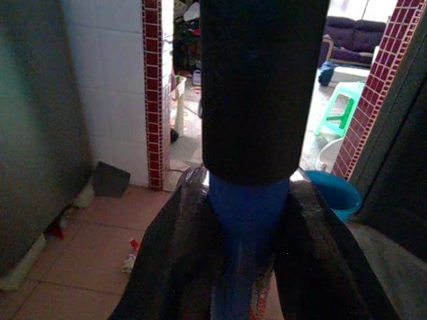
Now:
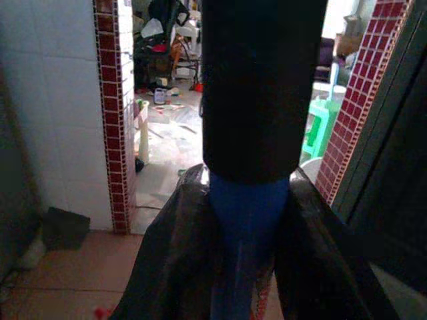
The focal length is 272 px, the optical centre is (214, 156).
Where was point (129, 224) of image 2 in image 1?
[162, 181]
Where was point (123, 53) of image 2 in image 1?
[163, 26]
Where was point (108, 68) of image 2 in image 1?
[150, 40]
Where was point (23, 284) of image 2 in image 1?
[77, 217]
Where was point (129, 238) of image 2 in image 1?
[161, 194]
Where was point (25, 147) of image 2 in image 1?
[82, 107]
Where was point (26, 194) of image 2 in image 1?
[81, 146]
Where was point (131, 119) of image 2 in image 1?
[168, 87]
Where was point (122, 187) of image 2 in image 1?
[157, 147]
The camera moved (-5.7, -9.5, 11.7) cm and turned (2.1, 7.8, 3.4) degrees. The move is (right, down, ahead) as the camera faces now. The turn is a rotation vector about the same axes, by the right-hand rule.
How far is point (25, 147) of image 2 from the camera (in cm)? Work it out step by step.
Match in image 1: (82, 107)
Lens distortion: small
Without the rotation = (82, 107) rotated by (-2.1, -7.8, -3.4) degrees = (31, 123)
Disparity in y = 123 - 147 = -24 px
Pixels from centre = 123 - 156 = -33 px
Depth = (focal length * move down - pixels from centre * move ahead) / disparity = (272 * (-9.5) - (-33) * 11.7) / (-24) = (-2584 - (-386.1)) / (-24) = -2197.9 / (-24) = 91.6 cm
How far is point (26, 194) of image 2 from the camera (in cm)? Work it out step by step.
Match in image 1: (81, 146)
Lens distortion: small
Without the rotation = (81, 146) rotated by (-2.1, -7.8, -3.4) degrees = (31, 165)
Disparity in y = 165 - 194 = -29 px
Pixels from centre = 165 - 156 = 9 px
Depth = (focal length * move down - pixels from centre * move ahead) / disparity = (272 * (-9.5) - 9 * 11.7) / (-29) = (-2584 - 105.3) / (-29) = -2689.3 / (-29) = 92.7 cm
